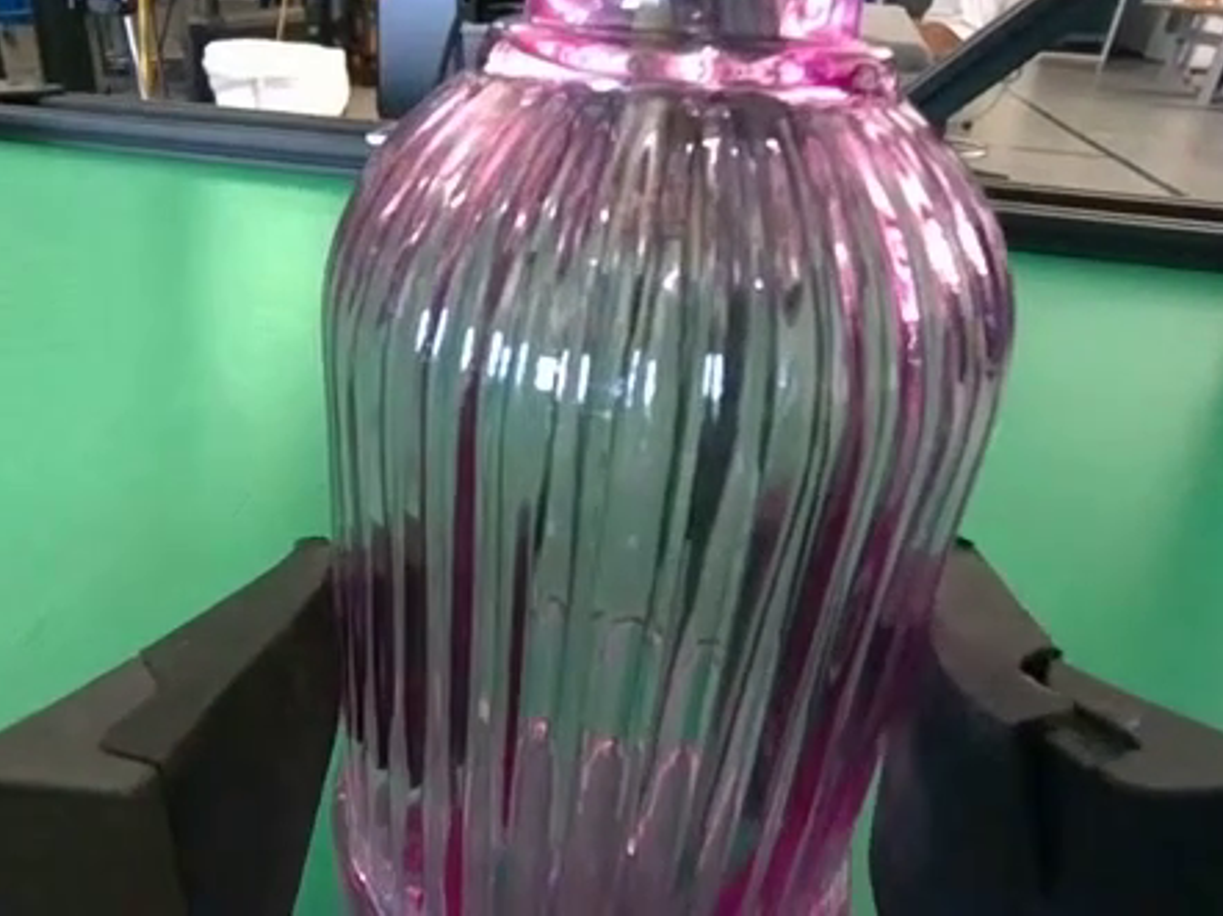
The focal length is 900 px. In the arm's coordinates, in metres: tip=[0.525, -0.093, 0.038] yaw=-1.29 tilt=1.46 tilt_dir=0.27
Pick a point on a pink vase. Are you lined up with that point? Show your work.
Pink vase: at (670, 305)
Where the gripper would land if lowered vertically: (529, 826)
Error right in the image ~ 0.001 m
Error up in the image ~ -0.026 m (measured parallel to the ground, though from here the point appears above the landing spot)
Image right, in the arm's axes = (cos(yaw), sin(yaw)) = (cos(-1.29), sin(-1.29)) = (0.277, -0.961)
Image up, in the arm's axes = (-sin(yaw), cos(yaw)) = (0.961, 0.277)
Move = error right * image right + error up * image up = 0.001 * (0.277, -0.961) + (-0.026) * (0.961, 0.277) = (-0.025, -0.008) m
Goal = tip + move = (0.525, -0.093) + (-0.025, -0.008) = (0.500, -0.101) m
Length of the move = sqrt((-0.025)**2 + (-0.008)**2) = 0.026 m
Lined up (within 0.02 m)? 0.026 >= 0.02, so no
